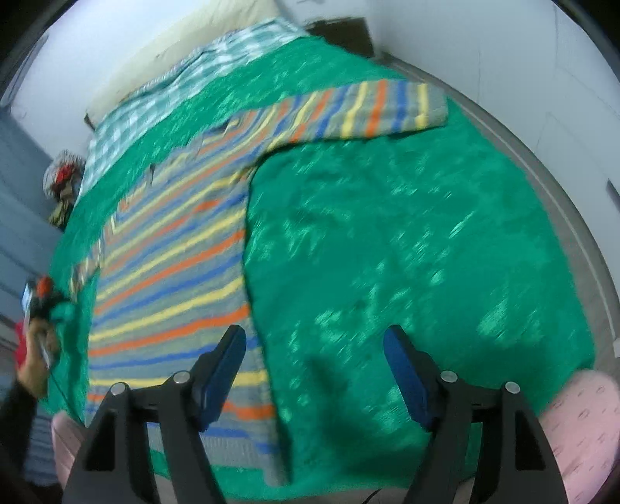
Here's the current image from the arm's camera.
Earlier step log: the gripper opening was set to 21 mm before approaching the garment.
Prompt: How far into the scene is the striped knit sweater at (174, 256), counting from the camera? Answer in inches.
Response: 10.6 inches

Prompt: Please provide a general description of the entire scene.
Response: A striped knit sweater lies spread out on a green bed covering, with one sleeve extended toward the right. A checked cloth and a pale pillow-like object are at the far end, and dark gripper fingers appear in the foreground. At the left edge, a person's hand is holding a dark device near the other sleeve.

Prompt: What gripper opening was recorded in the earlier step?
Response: 21 mm

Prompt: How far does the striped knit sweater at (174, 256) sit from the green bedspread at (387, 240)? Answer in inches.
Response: 9.9 inches

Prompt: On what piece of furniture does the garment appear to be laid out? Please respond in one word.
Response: Bed

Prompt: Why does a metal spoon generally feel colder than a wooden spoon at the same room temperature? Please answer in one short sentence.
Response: Metal conducts heat away from the skin faster than wood does.

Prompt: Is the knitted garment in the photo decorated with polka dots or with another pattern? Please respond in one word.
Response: Stripes

